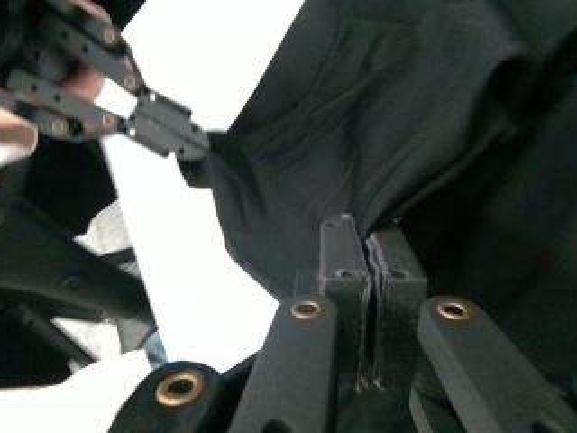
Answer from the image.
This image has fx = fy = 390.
Q1. Work out how far point (531, 147) is from the camera's viewpoint.
Options: 12.5 centimetres | 35.0 centimetres | 17.6 centimetres | 24.8 centimetres
A1. 12.5 centimetres

Q2. Guess how far point (314, 166) is from the lens.
Options: 2.1 centimetres | 4.3 centimetres | 18.9 centimetres | 9.0 centimetres
A2. 18.9 centimetres

Q3. distance from camera to point (155, 208)?
Options: 52.6 centimetres | 27.6 centimetres
A3. 27.6 centimetres

Q4. How far is point (314, 166) away from point (549, 147)?
Options: 9.8 centimetres | 17.1 centimetres
A4. 9.8 centimetres

Q5. Checking: how far is point (549, 147) from my camera right now?
Options: 12.7 centimetres | 8.6 centimetres
A5. 12.7 centimetres

